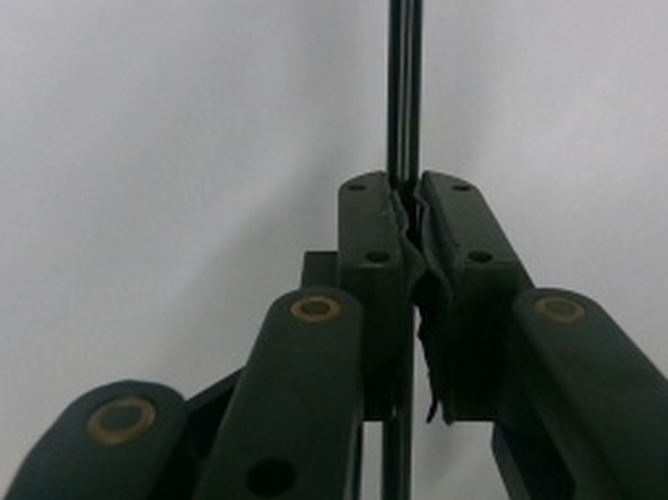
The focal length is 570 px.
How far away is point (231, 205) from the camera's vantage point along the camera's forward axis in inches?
5.32

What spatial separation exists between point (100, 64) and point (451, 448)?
0.123m

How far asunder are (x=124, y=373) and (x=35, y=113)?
6.4cm

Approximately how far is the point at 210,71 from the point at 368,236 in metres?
0.067

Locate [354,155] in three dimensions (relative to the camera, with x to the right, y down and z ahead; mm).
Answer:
(5, -22, 133)

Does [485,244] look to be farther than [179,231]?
No

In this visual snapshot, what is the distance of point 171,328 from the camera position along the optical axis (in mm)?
138

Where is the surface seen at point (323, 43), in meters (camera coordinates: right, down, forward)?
(-0.002, -0.048, 0.131)

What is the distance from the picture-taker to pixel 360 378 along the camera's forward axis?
67mm

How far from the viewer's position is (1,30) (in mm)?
134

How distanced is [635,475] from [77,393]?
0.128 m

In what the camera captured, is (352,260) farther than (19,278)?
No

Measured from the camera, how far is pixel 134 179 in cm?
13.6

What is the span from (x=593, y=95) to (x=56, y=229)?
0.130m

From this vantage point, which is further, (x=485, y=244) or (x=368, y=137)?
(x=368, y=137)

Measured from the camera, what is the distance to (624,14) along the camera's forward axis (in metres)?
0.127

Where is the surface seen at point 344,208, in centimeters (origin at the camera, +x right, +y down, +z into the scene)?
(0.2, -0.7, 10.1)

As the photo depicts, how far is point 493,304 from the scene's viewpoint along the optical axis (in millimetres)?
81

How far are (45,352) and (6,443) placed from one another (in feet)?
0.082

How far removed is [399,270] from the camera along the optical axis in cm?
8.3

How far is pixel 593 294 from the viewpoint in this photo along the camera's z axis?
0.132 meters
